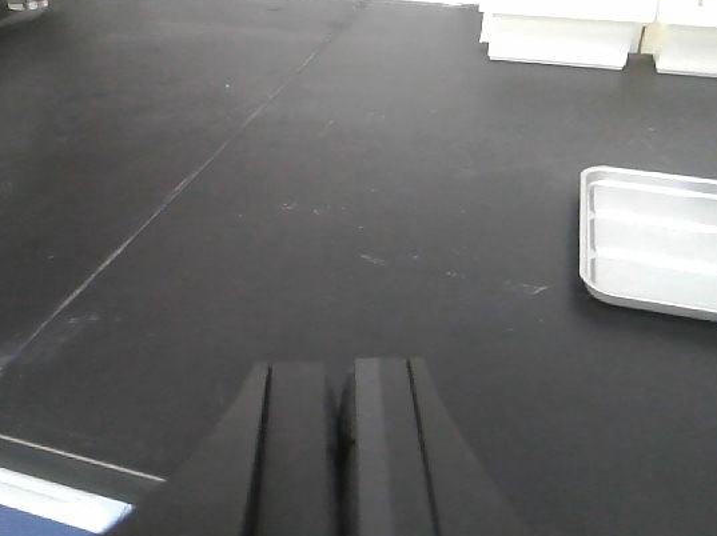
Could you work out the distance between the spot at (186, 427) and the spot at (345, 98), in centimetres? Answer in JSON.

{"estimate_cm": 39.3}

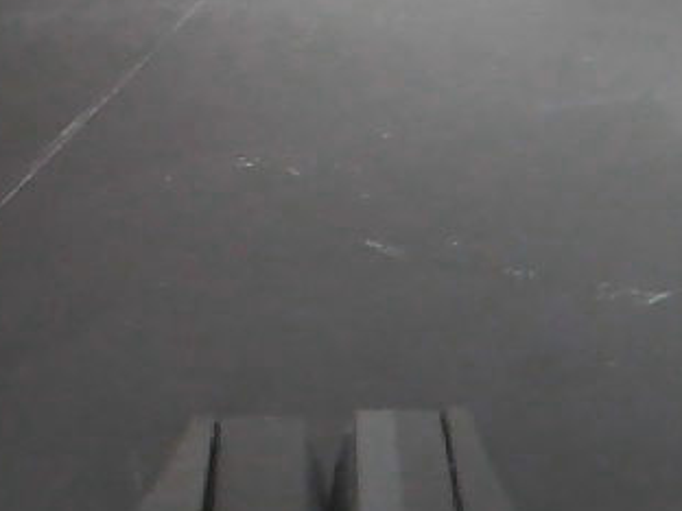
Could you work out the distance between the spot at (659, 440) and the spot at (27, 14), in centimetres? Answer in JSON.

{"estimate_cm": 41.5}

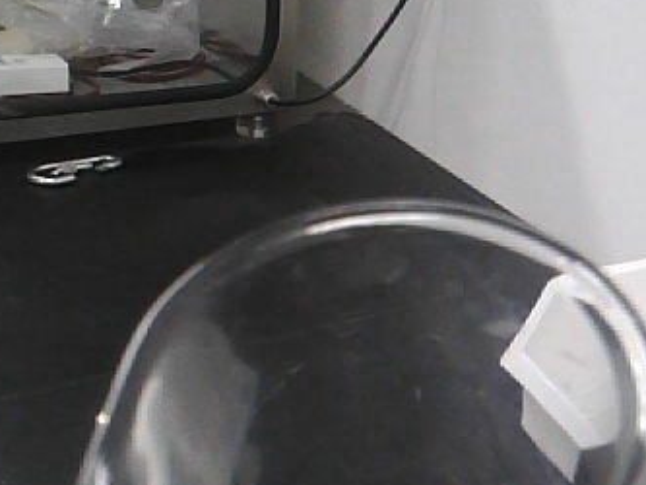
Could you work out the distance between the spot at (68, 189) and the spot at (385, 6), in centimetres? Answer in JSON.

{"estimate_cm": 42.5}

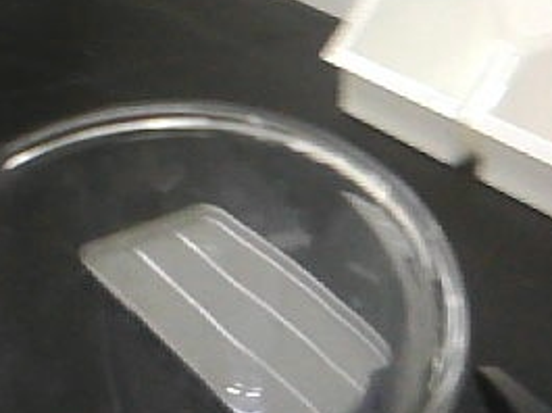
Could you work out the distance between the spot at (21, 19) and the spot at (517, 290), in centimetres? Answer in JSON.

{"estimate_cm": 64.3}

